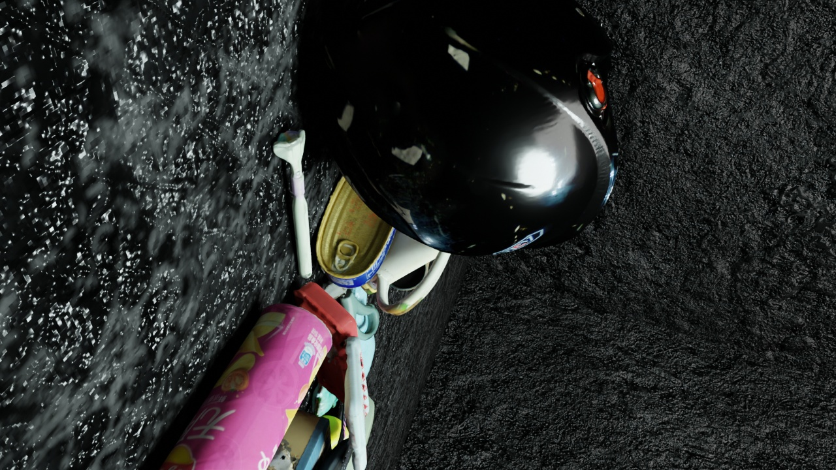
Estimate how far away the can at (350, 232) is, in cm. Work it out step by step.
Opposite edges: (342, 177), (352, 288)
Real size parallel to the image plane ≈ 11.9 cm
Apparent size = √((352 − 342)² + (288 − 177)²) = 111 px
Focal length ≈ 600 px
Distance = focal length × real size ÷ apparent size = 600 × 11.9 ÷ 111 = 64.3 cm
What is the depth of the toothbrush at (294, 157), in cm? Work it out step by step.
Opposite edges: (293, 130), (301, 276)
Real size parallel to the image plane ≈ 13.0 cm
Apparent size = √((301 − 293)² + (276 − 130)²) = 146 px
Distance = focal length × real size ÷ apparent size = 600 × 13.0 ÷ 146 = 53.4 cm
